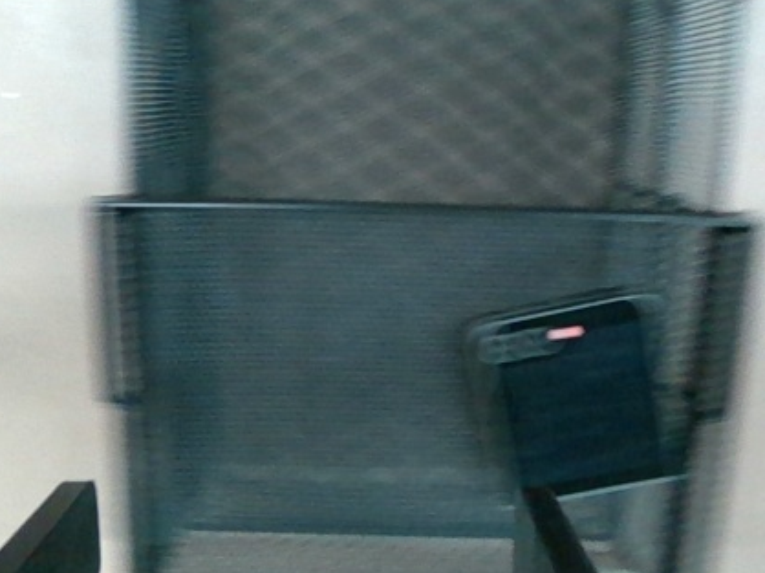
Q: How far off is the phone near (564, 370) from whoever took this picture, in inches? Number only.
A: 11.4
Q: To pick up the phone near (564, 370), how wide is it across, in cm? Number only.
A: 6.9
